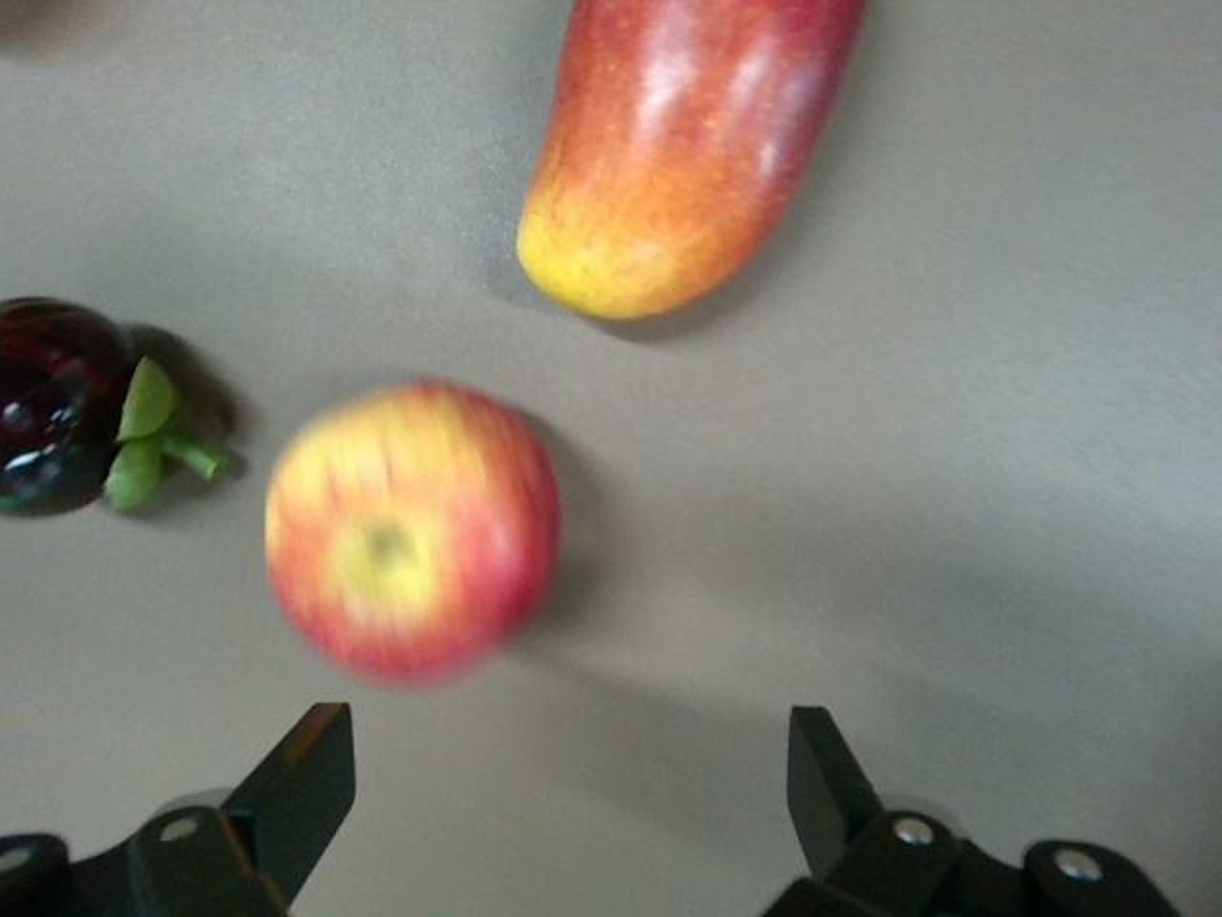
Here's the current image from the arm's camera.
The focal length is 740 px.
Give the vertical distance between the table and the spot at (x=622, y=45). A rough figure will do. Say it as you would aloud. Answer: five centimetres
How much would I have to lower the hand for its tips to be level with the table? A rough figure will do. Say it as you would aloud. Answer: seven centimetres
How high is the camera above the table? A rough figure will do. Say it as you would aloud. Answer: twenty-two centimetres
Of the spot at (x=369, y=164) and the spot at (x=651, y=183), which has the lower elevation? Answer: the spot at (x=369, y=164)
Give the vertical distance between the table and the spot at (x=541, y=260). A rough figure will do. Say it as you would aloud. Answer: four centimetres
